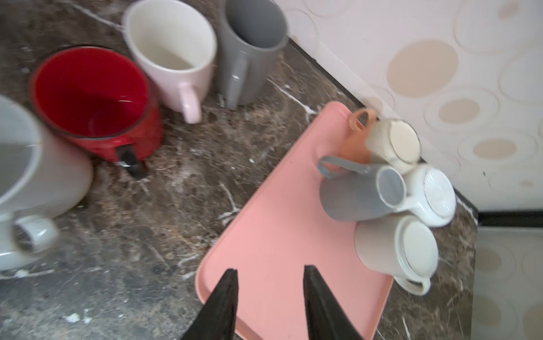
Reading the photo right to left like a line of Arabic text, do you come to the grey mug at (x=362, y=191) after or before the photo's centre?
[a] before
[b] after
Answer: a
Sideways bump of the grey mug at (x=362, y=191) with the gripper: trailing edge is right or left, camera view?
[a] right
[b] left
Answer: b
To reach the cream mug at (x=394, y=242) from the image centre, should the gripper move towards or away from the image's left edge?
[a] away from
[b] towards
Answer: a
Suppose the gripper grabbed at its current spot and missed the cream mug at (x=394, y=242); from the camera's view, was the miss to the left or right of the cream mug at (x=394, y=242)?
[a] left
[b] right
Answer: a
